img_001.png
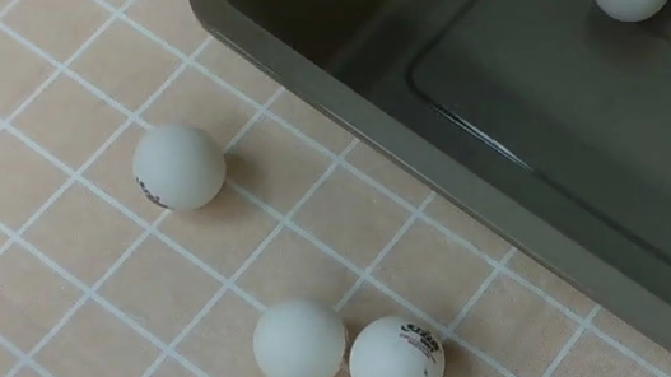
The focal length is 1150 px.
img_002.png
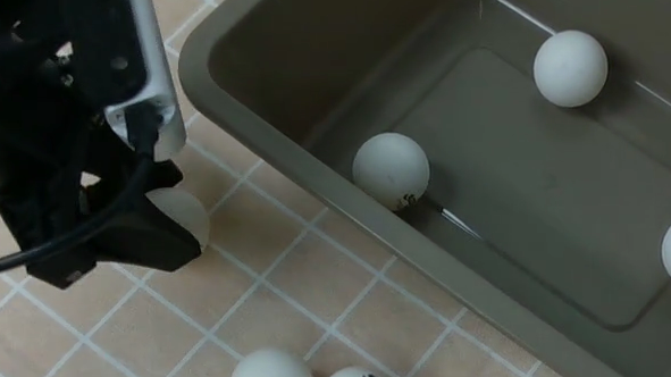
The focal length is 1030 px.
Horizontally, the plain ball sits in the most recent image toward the right.
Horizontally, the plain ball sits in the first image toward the left.
